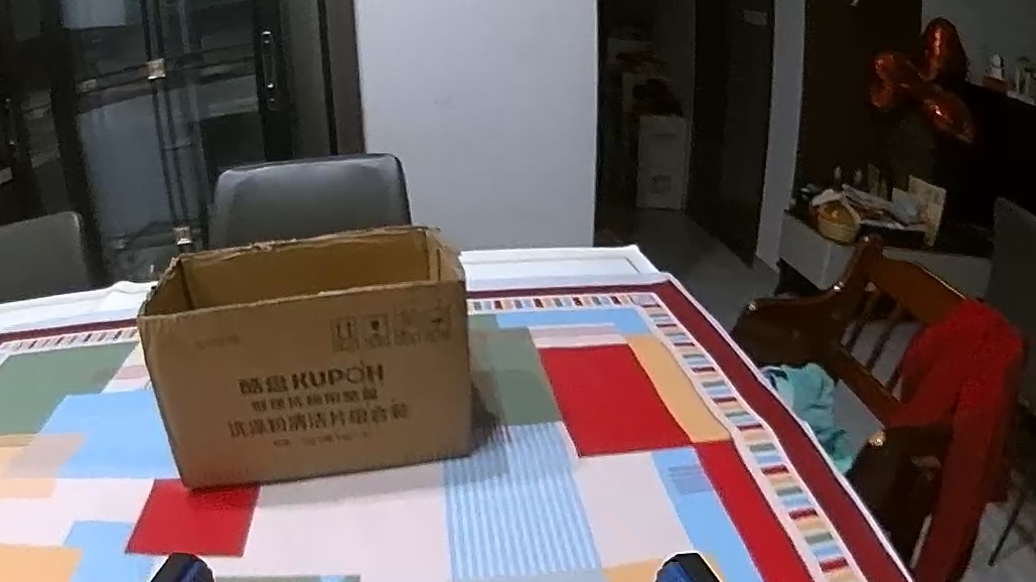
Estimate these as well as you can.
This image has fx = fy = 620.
Tell me the width of the cardboard box located at (x=293, y=358) in the real world.
[a] 22.6 cm
[b] 12.0 cm
[c] 42.6 cm
[a] 22.6 cm
Give me the depth of the cardboard box located at (x=293, y=358).
[a] 42.1 cm
[b] 73.6 cm
[a] 42.1 cm
How far is the red garment from where the picture was taken?
[a] 259.8 cm
[b] 91.3 cm
[c] 54.1 cm
[d] 154.0 cm
[c] 54.1 cm
The cardboard box located at (x=293, y=358) to the red garment located at (x=958, y=373), how far?
[a] 72.8 cm
[b] 104.7 cm
[a] 72.8 cm
